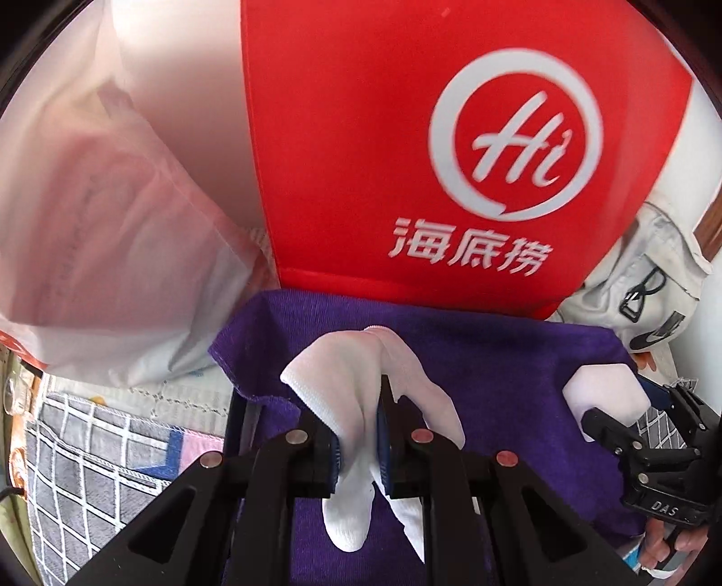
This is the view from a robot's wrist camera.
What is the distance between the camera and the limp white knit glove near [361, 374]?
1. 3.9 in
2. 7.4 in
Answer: 1
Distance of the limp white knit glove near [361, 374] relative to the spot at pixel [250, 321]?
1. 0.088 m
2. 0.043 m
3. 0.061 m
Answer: 1
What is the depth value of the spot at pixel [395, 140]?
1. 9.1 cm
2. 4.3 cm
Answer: 1
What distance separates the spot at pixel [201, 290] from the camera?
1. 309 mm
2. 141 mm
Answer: 2
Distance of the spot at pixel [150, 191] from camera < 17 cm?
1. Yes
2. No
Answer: 1
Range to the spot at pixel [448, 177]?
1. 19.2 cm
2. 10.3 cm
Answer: 2
